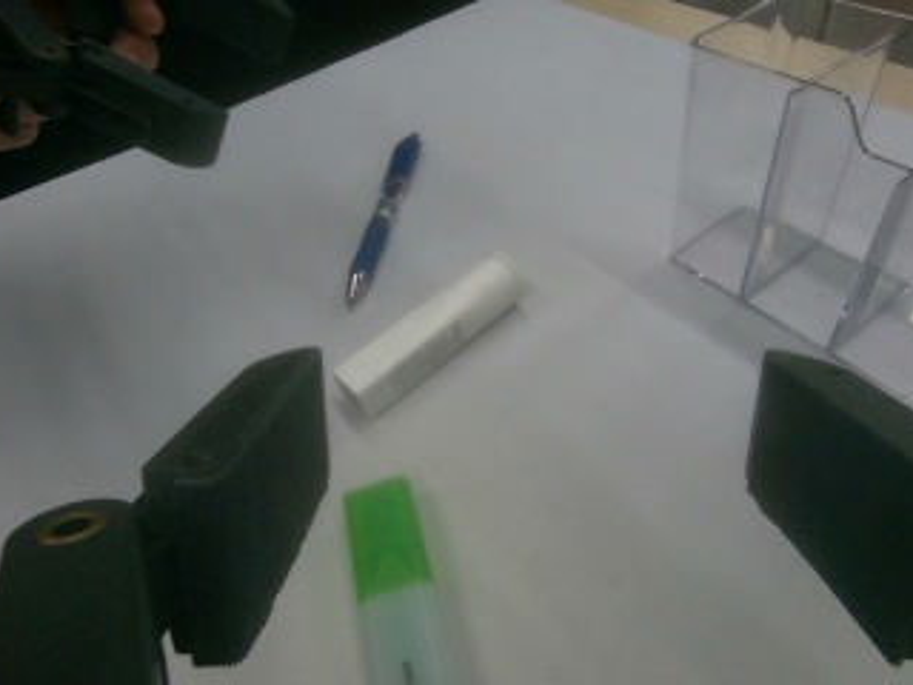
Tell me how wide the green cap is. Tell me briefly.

roughly 2 cm

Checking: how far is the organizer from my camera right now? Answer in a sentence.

Its depth is about 19 cm.

